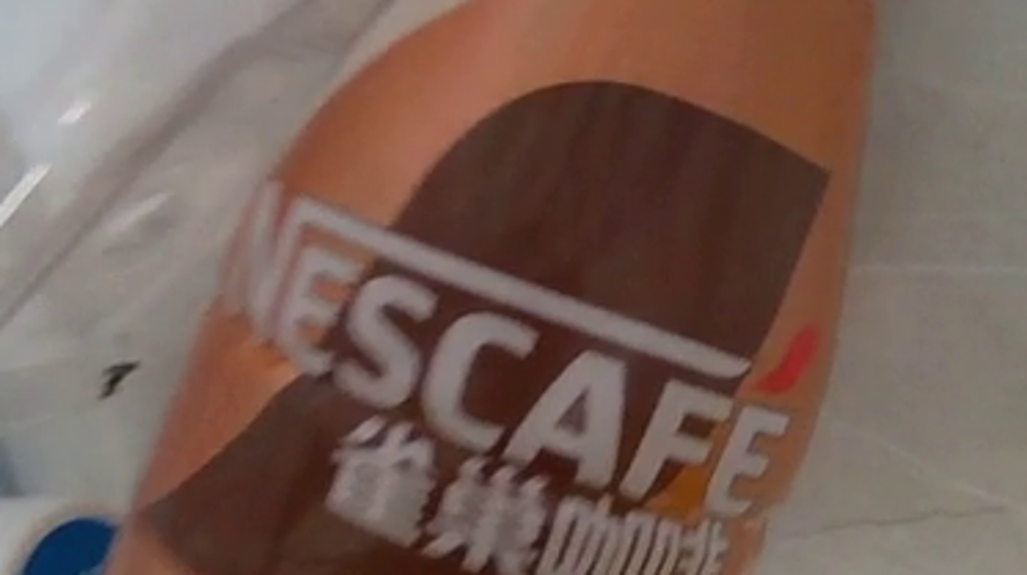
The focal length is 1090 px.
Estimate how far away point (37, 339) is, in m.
0.12
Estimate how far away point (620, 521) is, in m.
0.08
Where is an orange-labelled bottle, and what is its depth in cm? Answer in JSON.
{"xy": [485, 438], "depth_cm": 7.8}
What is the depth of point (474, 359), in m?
0.08
